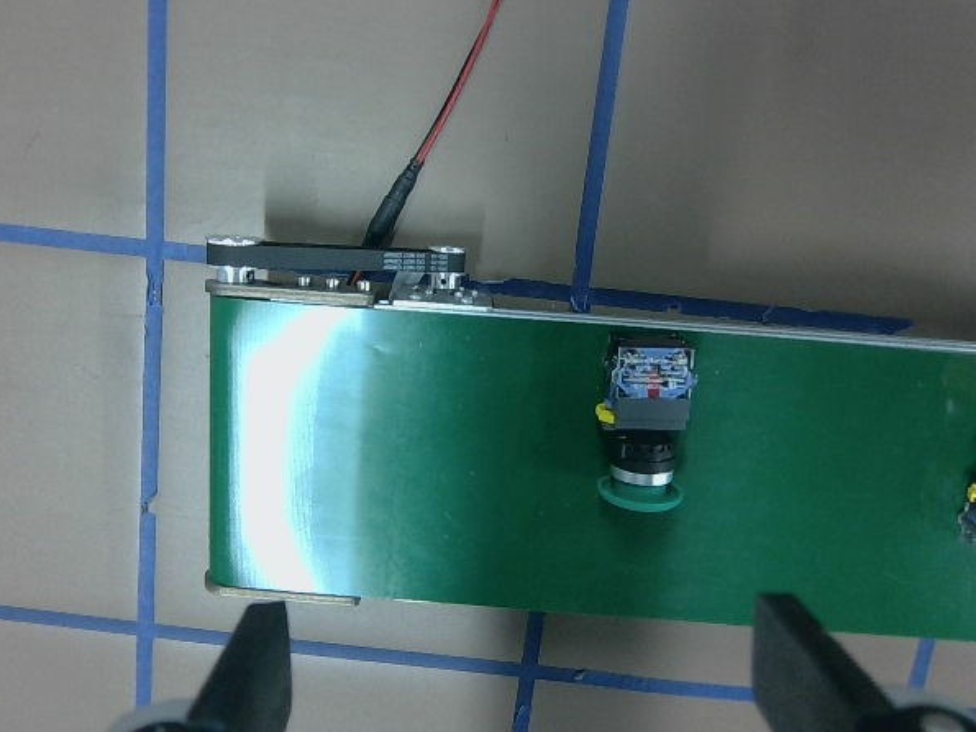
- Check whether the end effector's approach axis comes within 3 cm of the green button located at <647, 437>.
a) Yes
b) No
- b) No
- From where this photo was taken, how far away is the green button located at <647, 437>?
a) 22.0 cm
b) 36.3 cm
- b) 36.3 cm
